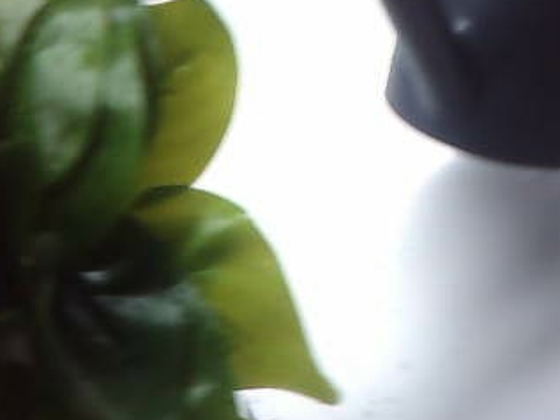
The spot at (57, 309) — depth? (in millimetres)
Approximately 205 mm.

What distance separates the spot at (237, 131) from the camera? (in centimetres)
Approximately 52.6 cm.

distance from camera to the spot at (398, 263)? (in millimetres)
Approximately 452 mm.

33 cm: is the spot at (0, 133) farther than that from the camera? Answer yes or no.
No.

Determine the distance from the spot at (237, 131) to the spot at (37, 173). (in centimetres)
Approximately 32.6 cm.

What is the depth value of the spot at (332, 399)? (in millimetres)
Approximately 213 mm.

